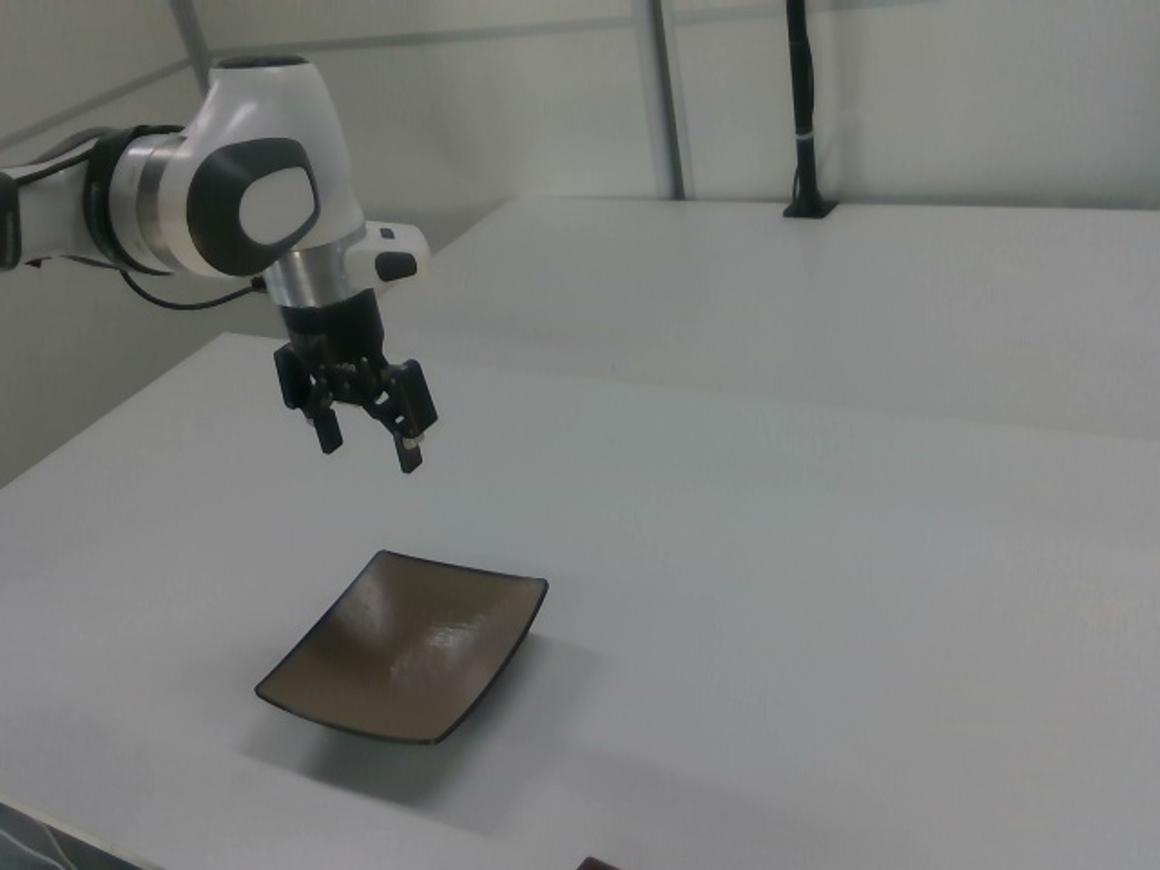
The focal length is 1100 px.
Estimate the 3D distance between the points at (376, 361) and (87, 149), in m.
0.26
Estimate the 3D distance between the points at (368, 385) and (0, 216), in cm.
30.1
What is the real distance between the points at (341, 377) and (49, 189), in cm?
26.7
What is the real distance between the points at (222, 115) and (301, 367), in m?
0.26
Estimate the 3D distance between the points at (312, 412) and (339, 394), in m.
0.05
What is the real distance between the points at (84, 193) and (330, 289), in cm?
18.3
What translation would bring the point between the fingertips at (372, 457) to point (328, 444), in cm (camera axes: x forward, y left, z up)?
1.3, 4.2, 1.1
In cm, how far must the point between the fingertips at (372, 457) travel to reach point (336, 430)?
4.7
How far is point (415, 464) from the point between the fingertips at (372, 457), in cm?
5.6
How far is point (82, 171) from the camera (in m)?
0.76
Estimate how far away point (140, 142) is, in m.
0.76
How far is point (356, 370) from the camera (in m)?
0.91
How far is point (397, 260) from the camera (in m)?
0.86
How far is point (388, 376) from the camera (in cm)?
89.0
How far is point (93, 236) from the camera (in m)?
0.77
